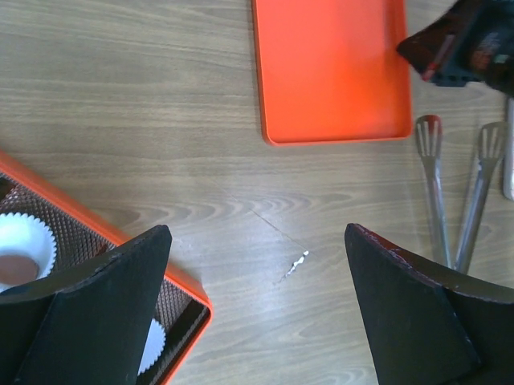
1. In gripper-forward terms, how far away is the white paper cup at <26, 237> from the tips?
59 millimetres along the approach axis.
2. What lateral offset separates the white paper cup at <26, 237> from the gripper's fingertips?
Roughly 195 millimetres left.
